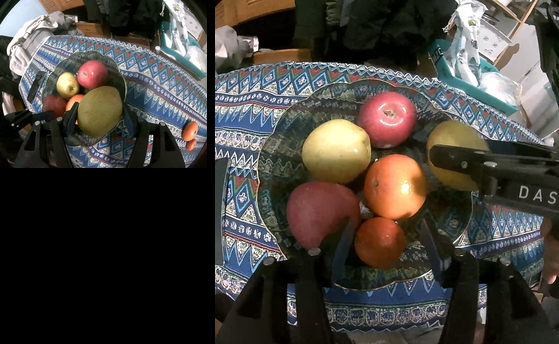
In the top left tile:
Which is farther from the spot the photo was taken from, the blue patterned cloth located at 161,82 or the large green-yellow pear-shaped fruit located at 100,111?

blue patterned cloth

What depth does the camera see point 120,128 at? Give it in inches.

6

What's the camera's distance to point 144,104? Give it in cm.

15

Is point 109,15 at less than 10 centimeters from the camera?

No

